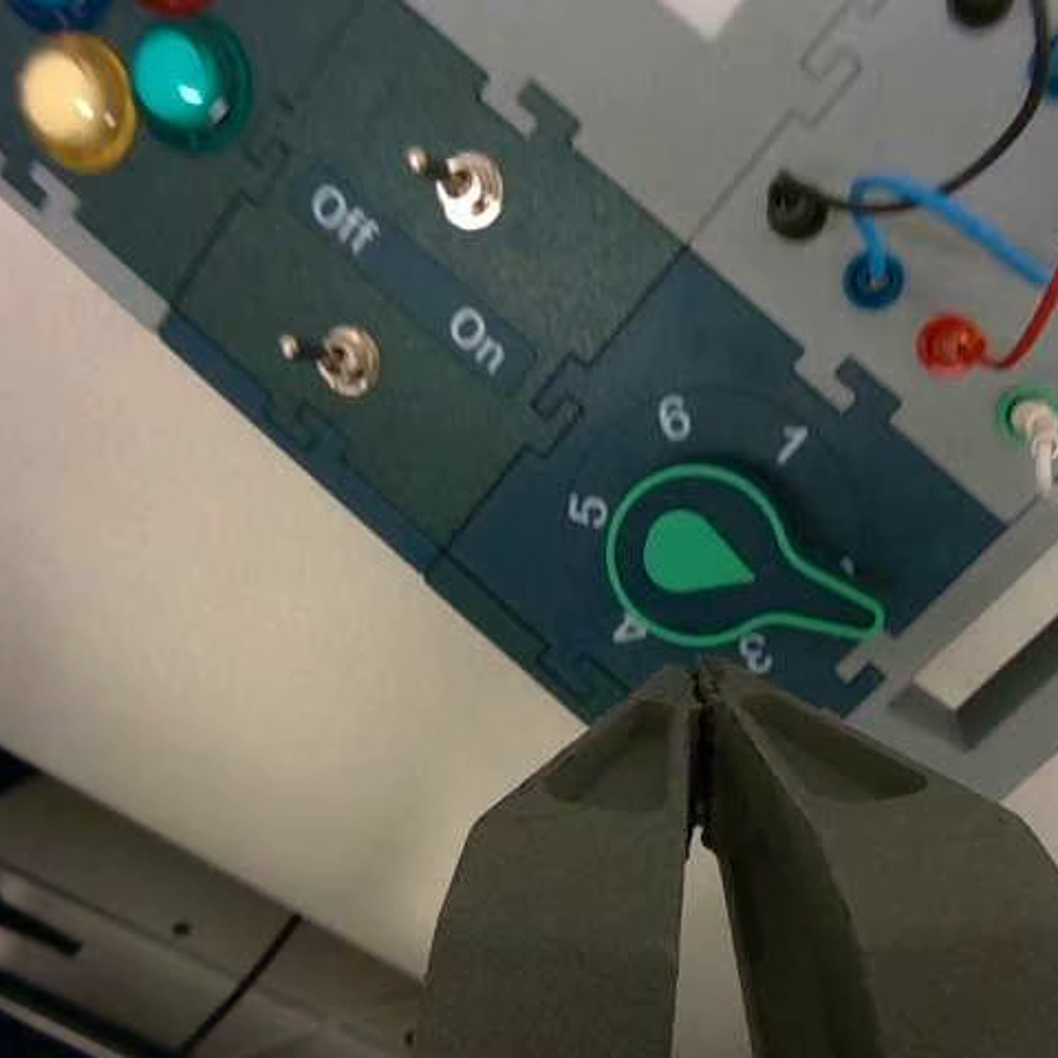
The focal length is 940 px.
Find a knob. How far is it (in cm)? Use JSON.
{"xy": [693, 558], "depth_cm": 21.0}
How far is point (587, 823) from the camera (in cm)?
8.4
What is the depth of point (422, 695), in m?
0.355
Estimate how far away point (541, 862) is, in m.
0.077
